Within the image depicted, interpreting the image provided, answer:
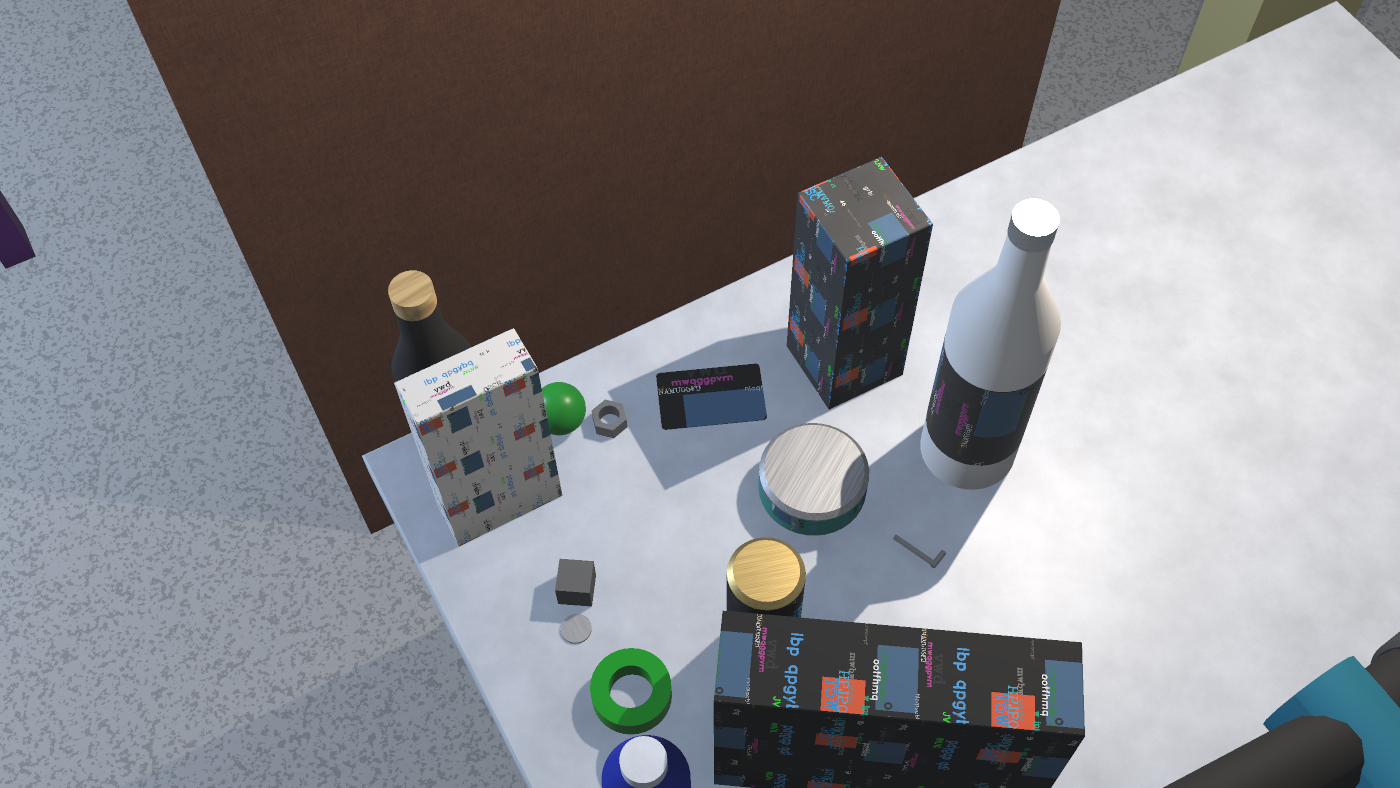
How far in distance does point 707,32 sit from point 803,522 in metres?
0.659

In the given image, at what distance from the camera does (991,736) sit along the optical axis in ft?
3.034

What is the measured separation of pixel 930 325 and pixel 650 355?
9.32 inches

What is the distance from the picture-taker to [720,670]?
0.931m

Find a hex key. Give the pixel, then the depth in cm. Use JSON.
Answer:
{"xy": [920, 553], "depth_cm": 115.6}

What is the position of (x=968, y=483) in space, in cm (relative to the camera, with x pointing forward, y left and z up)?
(118.0, -21.0, -7.0)

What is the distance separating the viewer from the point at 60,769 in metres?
1.889

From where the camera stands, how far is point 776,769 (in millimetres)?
1026

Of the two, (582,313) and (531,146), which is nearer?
(531,146)

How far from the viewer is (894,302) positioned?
1.133 m

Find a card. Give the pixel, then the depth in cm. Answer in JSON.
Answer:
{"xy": [711, 396], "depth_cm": 123.4}

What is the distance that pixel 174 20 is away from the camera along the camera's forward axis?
4.074 ft

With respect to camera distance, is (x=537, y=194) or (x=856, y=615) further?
(x=537, y=194)

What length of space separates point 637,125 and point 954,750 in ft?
2.963

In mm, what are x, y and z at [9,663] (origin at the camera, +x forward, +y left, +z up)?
(1962, 898, -351)

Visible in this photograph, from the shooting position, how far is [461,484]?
1095mm

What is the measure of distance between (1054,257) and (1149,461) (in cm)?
20.7

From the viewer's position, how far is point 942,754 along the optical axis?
0.964 meters

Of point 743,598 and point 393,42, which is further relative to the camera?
point 393,42
